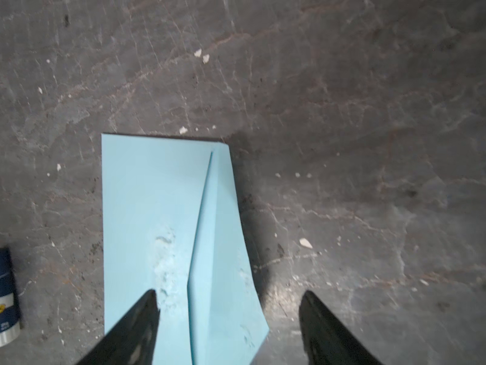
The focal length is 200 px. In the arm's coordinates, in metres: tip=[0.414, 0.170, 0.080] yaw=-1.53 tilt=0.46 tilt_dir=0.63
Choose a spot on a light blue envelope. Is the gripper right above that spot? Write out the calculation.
Light blue envelope: at (174, 248)
Where the gripper would land: (250, 243)
Error right in the picture: about -0.064 m
Error up in the picture: about -0.009 m
Picture right, in the arm's axes = (cos(yaw), sin(yaw)) = (cos(-1.53), sin(-1.53)) = (0.041, -0.999)
Picture up, in the arm's axes = (-sin(yaw), cos(yaw)) = (0.999, 0.041)
Move = error right * picture right + error up * picture up = -0.064 * (0.041, -0.999) + (-0.009) * (0.999, 0.041) = (-0.012, 0.064) m
Goal = tip + move = (0.414, 0.170) + (-0.012, 0.064) = (0.402, 0.234) m
Distance to move = sqrt((-0.012)^2 + 0.064^2) = 0.065 m
Lined up (within 0.02 m)? 0.065 >= 0.02, so no
